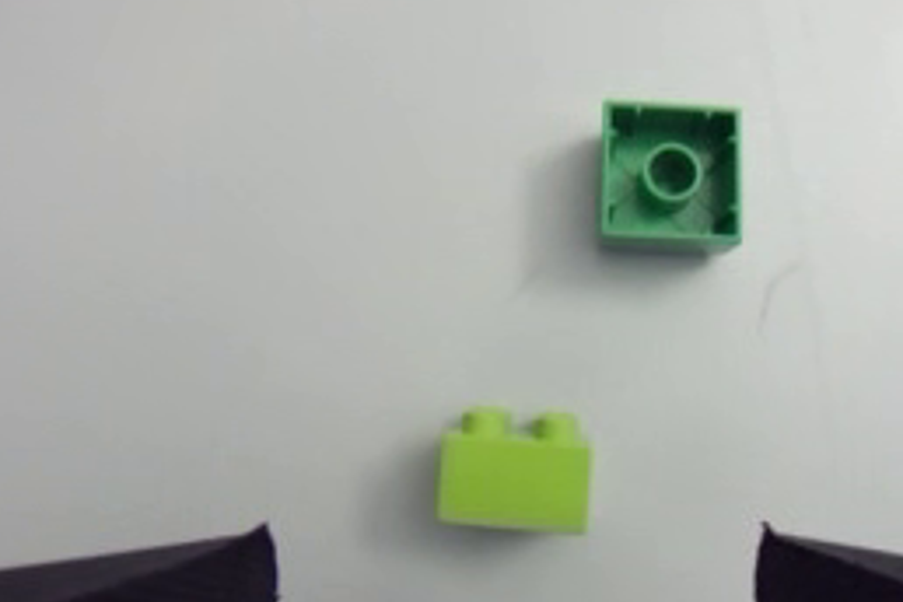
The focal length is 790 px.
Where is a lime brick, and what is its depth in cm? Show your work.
Location: (519, 477)
Edge pixels: (440, 466), (590, 477)
Size in pixels = √((590 − 440)² + (477 − 466)²) = 150 px
Physical size ≈ 3.1 cm
Distance = focal length × physical size / size in pixels = 790 × 3.1 / 150 = 16.3 cm
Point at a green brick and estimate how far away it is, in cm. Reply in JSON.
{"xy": [673, 176], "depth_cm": 18.1}
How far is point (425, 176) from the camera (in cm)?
19.8
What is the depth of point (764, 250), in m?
0.191
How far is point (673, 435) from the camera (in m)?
0.192
